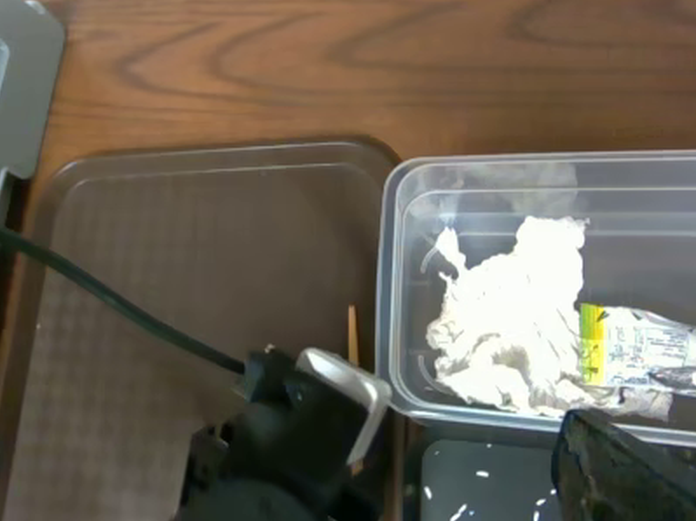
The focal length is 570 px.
Euclidean distance the point at column 667, row 250 to the point at column 314, row 366 (meters) = 0.246
lens-to-point at column 667, row 250 distance (meters) = 0.374
larger camera distance the point at column 129, row 443 or the point at column 314, row 366 = point at column 129, row 443
spatial distance the point at column 295, row 140 to the point at column 129, row 443 (meters) = 0.254
camera range to the point at column 295, row 140 (meters) = 0.433
the point at column 660, row 288 distance from lens (meters) = 0.368
the point at column 65, row 182 depth estimate (meters) = 0.449
